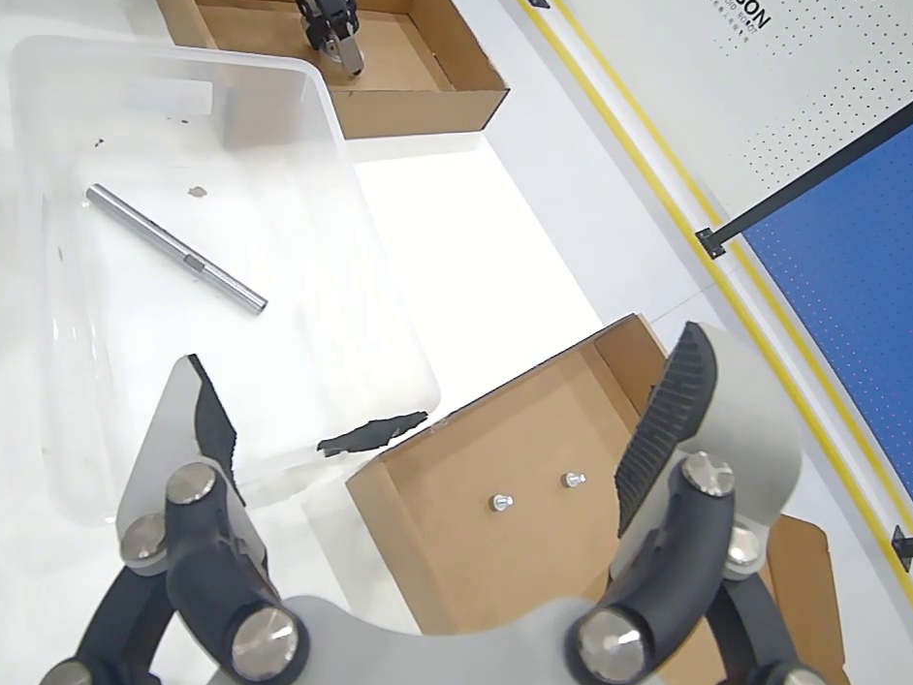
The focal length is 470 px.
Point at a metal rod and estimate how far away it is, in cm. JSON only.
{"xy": [173, 247], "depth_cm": 34.5}
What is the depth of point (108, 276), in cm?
32.4
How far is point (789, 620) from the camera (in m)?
0.425
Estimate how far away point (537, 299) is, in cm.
50.7
